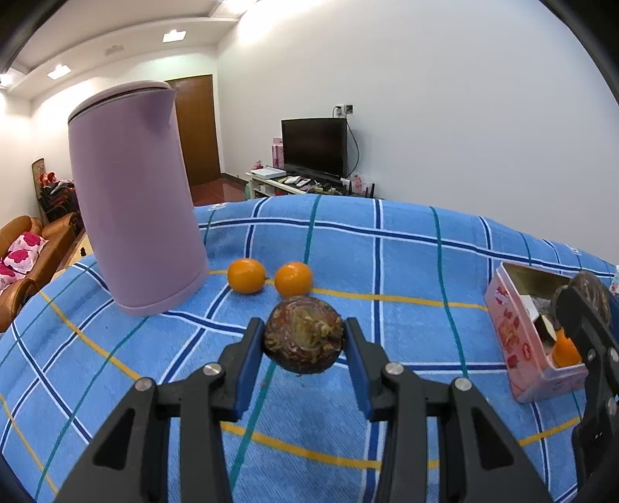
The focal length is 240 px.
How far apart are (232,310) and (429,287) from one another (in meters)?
0.203

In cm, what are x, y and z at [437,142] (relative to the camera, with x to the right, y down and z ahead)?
(75.8, -68.5, 103.8)

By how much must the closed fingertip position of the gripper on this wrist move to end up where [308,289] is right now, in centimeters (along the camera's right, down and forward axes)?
(0.6, -1.1, 10.2)

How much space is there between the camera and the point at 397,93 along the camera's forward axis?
1087 millimetres

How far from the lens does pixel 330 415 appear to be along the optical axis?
0.132 meters

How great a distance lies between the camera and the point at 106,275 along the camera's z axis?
188 millimetres

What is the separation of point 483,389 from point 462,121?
1321 millimetres

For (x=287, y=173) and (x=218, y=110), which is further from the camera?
(x=218, y=110)

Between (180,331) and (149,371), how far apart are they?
1.97 inches

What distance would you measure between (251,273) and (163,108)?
18.1cm

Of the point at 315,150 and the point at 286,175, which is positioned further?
the point at 286,175

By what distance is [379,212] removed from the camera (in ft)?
0.904

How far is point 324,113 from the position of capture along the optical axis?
1.629 metres

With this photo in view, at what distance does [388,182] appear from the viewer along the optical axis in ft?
4.691

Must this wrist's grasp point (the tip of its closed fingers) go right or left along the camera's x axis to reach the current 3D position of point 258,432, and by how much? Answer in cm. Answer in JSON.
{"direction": "left", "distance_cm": 2.7}

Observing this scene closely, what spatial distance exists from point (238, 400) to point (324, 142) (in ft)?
5.888

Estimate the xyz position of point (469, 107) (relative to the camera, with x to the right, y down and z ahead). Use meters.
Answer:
(0.863, -0.813, 0.786)

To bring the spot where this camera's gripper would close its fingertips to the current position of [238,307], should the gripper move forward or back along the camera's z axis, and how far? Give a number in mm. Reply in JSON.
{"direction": "forward", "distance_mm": 88}

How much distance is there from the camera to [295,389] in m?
0.149

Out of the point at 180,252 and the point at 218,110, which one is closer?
the point at 180,252

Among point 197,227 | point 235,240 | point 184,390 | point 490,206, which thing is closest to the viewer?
point 184,390

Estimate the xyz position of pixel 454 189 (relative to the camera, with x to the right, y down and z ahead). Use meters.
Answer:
(0.847, -0.418, 1.071)

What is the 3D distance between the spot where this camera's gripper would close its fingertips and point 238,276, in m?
0.117

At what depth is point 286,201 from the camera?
304mm

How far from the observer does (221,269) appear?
276mm

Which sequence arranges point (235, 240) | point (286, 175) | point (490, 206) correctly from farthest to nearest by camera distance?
point (286, 175) > point (490, 206) > point (235, 240)

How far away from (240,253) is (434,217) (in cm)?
25.0
